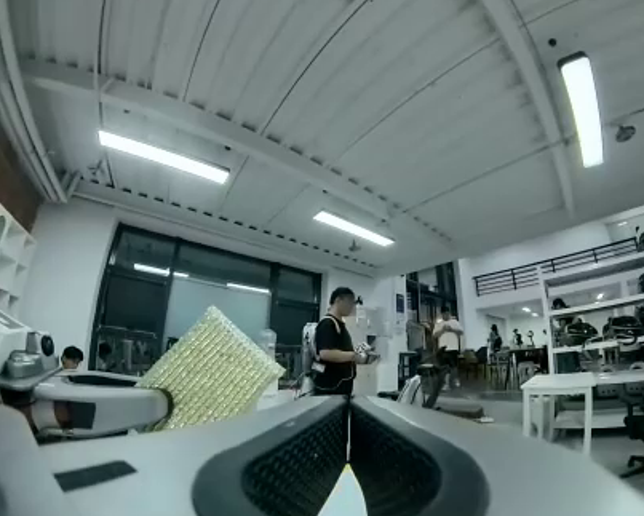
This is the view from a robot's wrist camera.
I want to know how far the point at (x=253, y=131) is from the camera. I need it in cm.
About 229.3 cm.

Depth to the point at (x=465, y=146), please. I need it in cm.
About 213.3 cm.

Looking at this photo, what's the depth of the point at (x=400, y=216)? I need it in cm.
About 329.9 cm.

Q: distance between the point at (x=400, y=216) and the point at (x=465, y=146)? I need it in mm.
About 1347 mm.

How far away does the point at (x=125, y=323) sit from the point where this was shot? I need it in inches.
About 130.2 in.

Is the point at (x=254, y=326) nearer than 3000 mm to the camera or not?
No.

